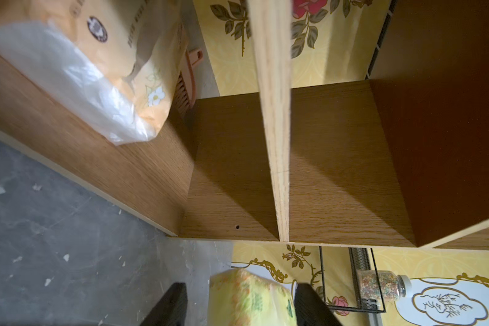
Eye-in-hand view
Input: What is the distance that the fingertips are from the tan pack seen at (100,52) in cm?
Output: About 14.0 centimetres from the tan pack seen at (100,52).
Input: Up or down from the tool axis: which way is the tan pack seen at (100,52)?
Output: To aim directly at the tan pack seen at (100,52), the end effector must shift, in its own frame, up.
